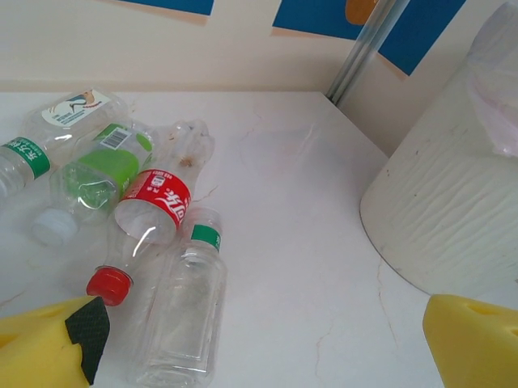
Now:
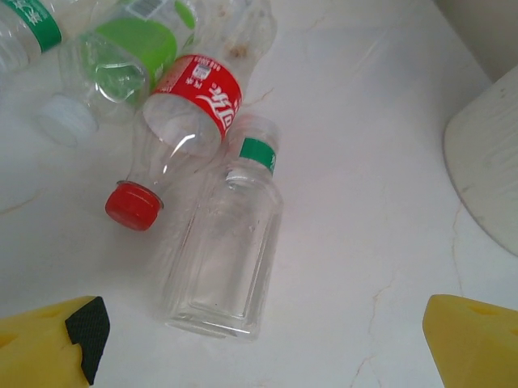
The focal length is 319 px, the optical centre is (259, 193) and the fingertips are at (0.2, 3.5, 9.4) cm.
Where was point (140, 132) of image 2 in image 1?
[113, 229]
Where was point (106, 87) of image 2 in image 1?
[86, 199]
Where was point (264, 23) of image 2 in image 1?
[204, 141]
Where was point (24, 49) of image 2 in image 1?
[22, 178]
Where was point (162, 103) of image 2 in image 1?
[129, 206]
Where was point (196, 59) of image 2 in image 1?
[153, 172]
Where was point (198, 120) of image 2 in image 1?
[157, 216]
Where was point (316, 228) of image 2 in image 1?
[260, 292]
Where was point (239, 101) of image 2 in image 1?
[189, 199]
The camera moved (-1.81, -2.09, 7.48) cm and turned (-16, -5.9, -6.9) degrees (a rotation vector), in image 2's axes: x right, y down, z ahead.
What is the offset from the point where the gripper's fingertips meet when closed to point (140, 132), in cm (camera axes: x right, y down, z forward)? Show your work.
Match in image 1: (113, 229)
Lens distortion: small, but the point shifts too little to triangulate reliably
Estimated depth ≈ 21.1 cm
Right of the camera = (x - centre x) · depth / focal length = (140 - 259) · 21.1 / 319 = -7.9 cm
Down from the camera = (y - centre y) · depth / focal length = (132 - 193) · 21.1 / 319 = -4.0 cm
From the fingertips = (right, down, depth) - fingertips = (-7.9, -4.0, 21.1) - (0.2, 3.5, 9.4) = (-8.1, -7.5, 11.7) cm
Would closing now pinch that exact spot? no
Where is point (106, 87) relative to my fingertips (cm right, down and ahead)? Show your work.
Match in image 1: (86, 199)
Lens distortion: small
Without the rotation = (86, 199) rotated by (16, 5.9, 6.9) degrees = (126, 91)
Disparity in x = 126 - 106 = 20 px
Pixels from centre = 126 - 259 = -133 px
Depth = (focal length · move right - pixels from centre · move ahead) / disparity = (319 · (-1.81) - (-133) · 7.48) / 20 = (-577.39 - (-994.84)) / 20 = 417.45 / 20 = 20.9 cm
Right of the camera = (x - centre x) · depth / focal length = (106 - 259) · 20.9 / 319 = -10.0 cm
Down from the camera = (y - centre y) · depth / focal length = (87 - 193) · 20.9 / 319 = -6.9 cm
From the fingertips = (right, down, depth) - fingertips = (-10.0, -6.9, 20.9) - (0.2, 3.5, 9.4) = (-10.2, -10.4, 11.5) cm
Would closing now pinch that exact spot? no
